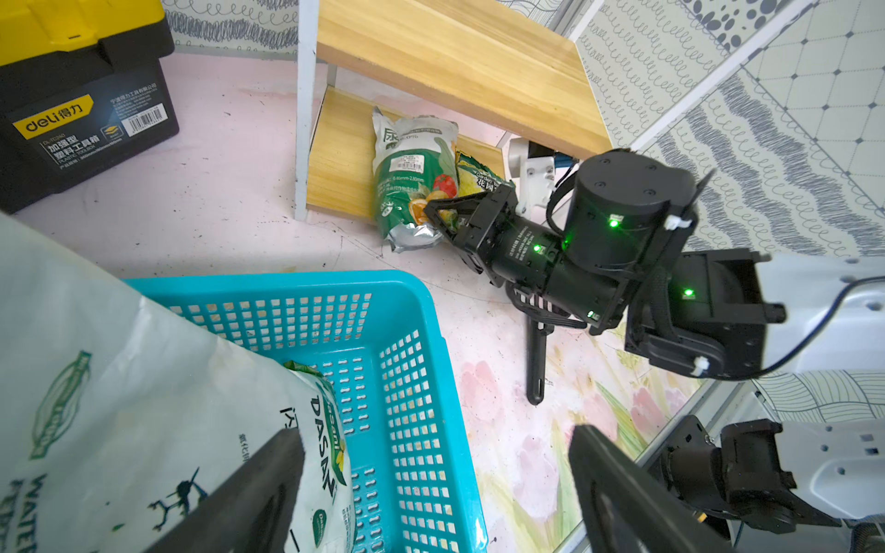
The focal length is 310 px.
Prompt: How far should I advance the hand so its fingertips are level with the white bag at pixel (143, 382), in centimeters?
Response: 3.1

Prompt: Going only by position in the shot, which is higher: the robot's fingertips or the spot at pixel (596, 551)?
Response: the robot's fingertips

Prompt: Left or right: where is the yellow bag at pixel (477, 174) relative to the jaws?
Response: right

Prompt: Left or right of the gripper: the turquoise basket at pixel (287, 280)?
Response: left

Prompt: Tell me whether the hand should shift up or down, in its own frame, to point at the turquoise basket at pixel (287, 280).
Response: down

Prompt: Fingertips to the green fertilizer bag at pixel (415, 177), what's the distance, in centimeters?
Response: 30.2

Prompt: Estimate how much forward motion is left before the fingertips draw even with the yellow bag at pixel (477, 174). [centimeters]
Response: 39.4

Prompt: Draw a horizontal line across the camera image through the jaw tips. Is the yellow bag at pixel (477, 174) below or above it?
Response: above

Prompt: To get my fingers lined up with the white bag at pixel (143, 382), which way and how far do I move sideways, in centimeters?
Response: 12.0 left

